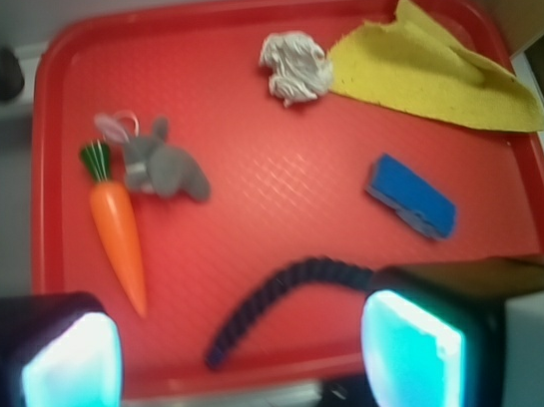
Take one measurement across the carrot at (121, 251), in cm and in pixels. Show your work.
Physical span ~ 12.2 cm
Opposite edges: (94, 141), (137, 312)
Span in the image = sqrt((137 - 94)**2 + (312 - 141)**2) = 176 px
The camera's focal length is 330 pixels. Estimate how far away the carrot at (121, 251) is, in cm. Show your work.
Distance = focal length * physical span / span in the image = 330 * 12.2 / 176 = 22.9 cm
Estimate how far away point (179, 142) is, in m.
0.259
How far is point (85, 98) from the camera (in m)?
0.267
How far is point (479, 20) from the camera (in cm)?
29.2
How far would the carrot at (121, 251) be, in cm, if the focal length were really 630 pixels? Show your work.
Distance = focal length * physical span / span in the image = 630 * 12.2 / 176 = 43.7 cm
